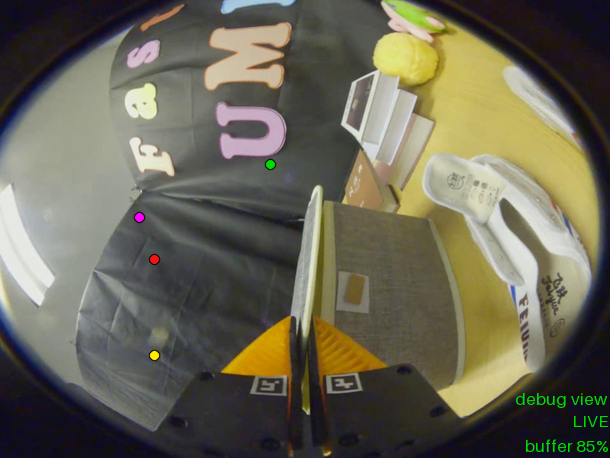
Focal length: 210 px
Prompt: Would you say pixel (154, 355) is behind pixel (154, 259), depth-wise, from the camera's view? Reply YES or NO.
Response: NO

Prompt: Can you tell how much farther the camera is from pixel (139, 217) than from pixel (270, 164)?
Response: 0.150 metres

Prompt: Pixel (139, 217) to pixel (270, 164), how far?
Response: 1.014 metres

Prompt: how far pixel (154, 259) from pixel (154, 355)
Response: 0.601 metres

